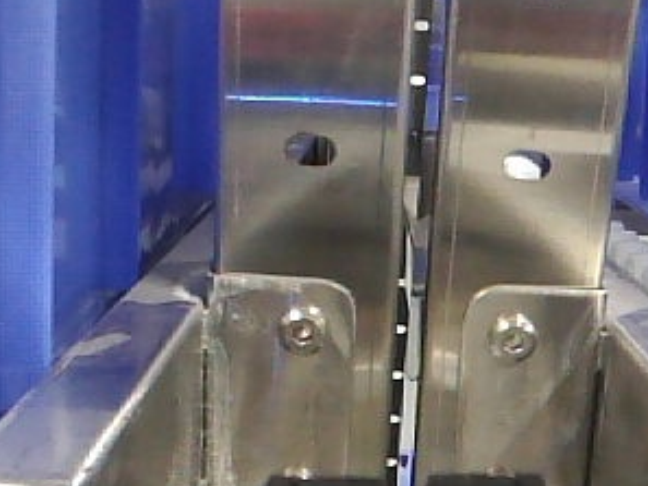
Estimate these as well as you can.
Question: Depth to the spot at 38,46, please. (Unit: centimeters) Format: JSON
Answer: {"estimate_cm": 23.3}

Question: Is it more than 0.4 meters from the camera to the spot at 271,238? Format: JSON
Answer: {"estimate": false}

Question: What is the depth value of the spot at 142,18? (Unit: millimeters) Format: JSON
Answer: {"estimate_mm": 359}

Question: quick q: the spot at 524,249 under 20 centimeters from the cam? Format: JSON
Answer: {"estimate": false}

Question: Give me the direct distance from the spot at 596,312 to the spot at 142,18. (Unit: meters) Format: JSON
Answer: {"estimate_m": 0.177}

